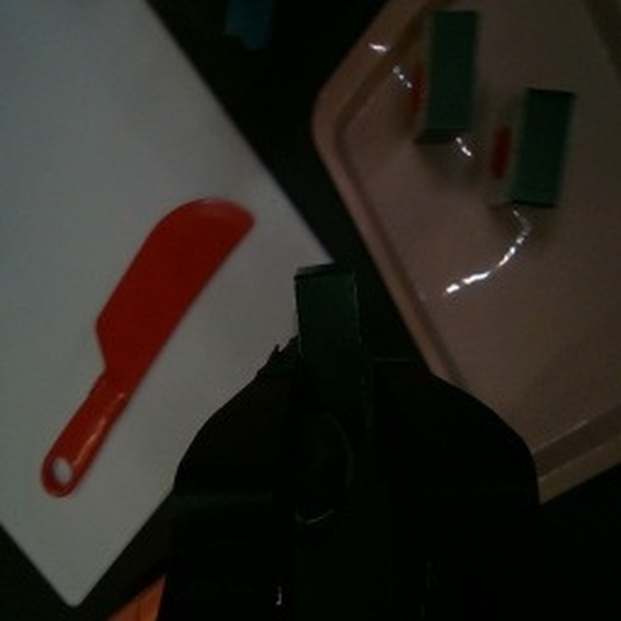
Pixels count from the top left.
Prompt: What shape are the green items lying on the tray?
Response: Rectangular blocks.

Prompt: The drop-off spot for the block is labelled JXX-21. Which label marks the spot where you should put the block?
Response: JXX-21

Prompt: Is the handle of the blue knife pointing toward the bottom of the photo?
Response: Yes, but the knife is red.

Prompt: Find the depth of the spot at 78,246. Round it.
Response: Around 22 cm.

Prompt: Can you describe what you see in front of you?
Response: A red plastic knife lies on a white board at the left, and a shiny pinkish tray on the right holds two green blocks with red on their sides. My dark gripper reaches up from the bottom, with another dark green block at its tip. The scene is dimly lit, with a dark surface showing between the board and the tray.

